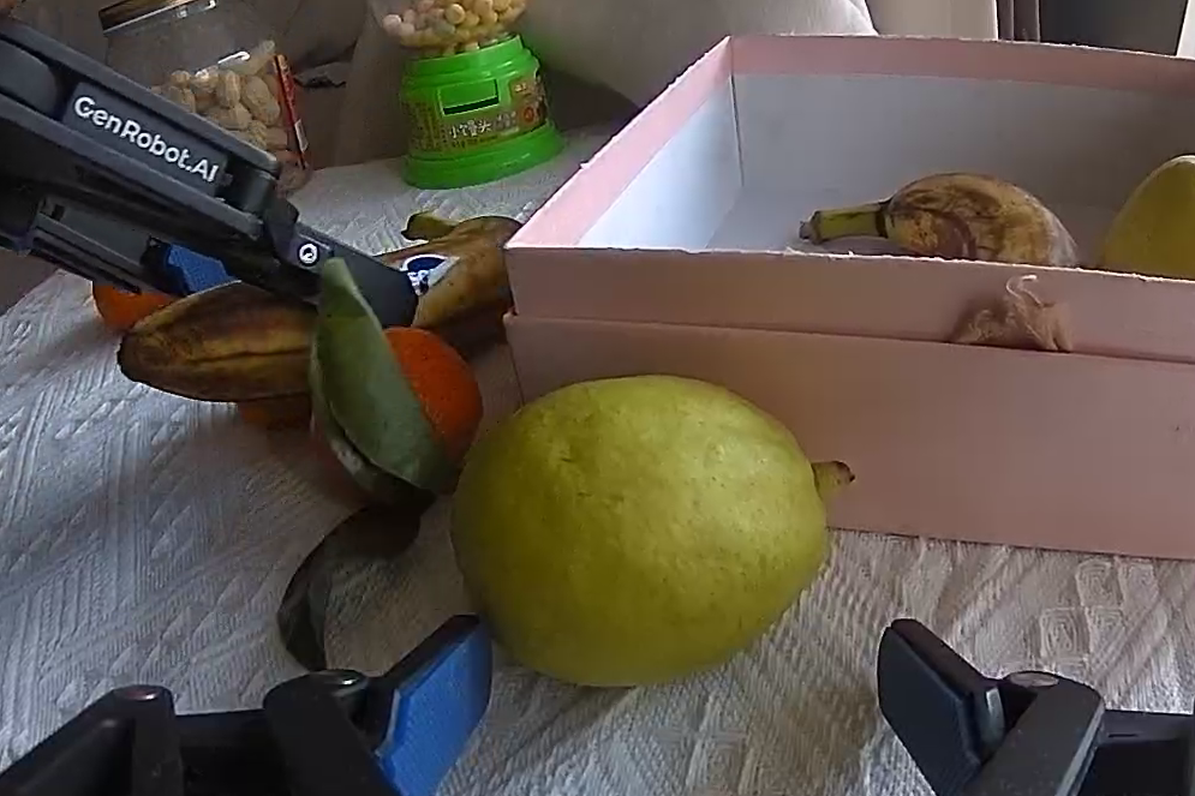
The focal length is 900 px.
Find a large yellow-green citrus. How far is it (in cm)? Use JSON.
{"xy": [634, 525], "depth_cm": 14.6}
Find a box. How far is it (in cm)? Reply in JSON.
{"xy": [959, 431], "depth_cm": 18.2}
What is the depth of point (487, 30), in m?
0.409
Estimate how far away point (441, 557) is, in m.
0.210
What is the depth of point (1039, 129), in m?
0.317
